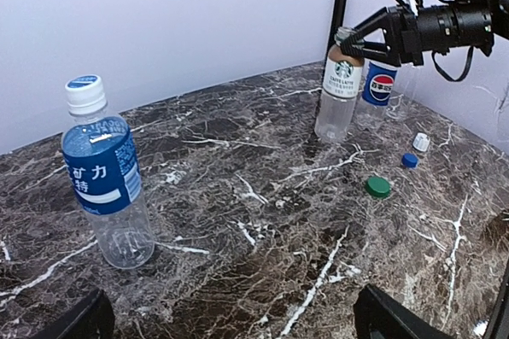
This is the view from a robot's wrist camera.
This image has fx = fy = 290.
Is the short bottle at 336,91 positioned less than 66 cm from the arm's fingertips?
=> yes
Is the blue-labelled bottle at 102,172 positioned less than 8 cm from the arm's fingertips?
=> no
